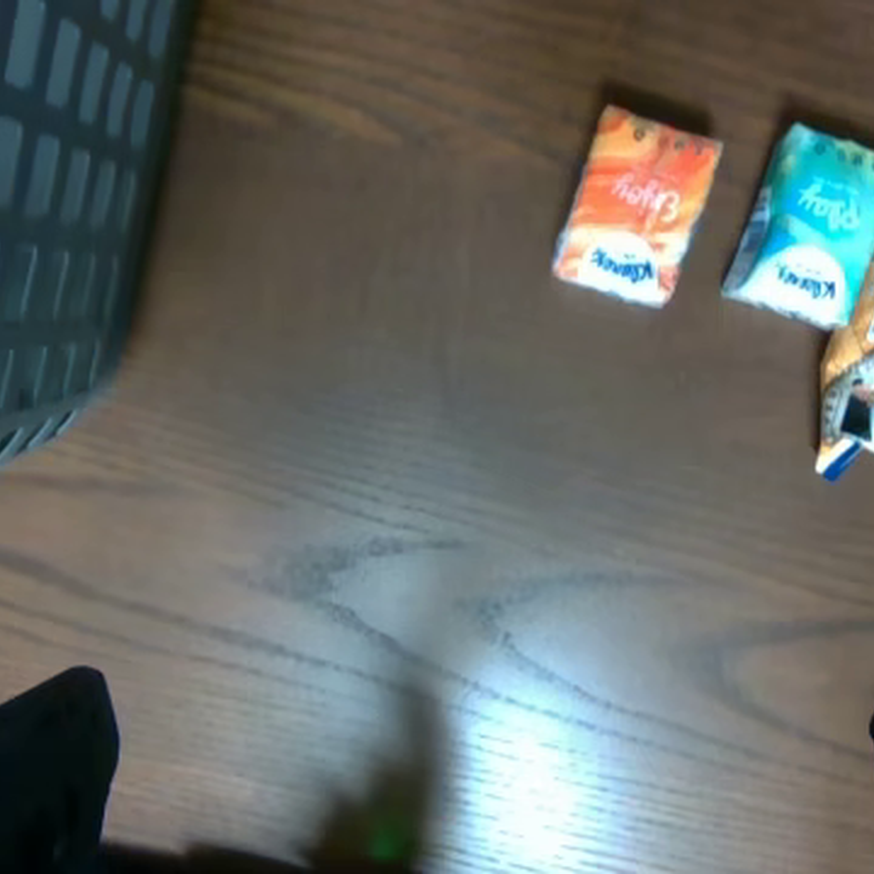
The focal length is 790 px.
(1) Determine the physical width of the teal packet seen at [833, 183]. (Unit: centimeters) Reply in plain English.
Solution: To grasp the teal packet seen at [833, 183], the gripper must open about 5.1 centimeters.
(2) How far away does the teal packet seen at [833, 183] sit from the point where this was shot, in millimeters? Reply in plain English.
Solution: Relative to the camera, the teal packet seen at [833, 183] sits at a depth of 325 millimeters.
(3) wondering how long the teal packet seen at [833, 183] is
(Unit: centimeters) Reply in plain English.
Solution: The longest side of the teal packet seen at [833, 183] is approximately 7.4 centimeters.
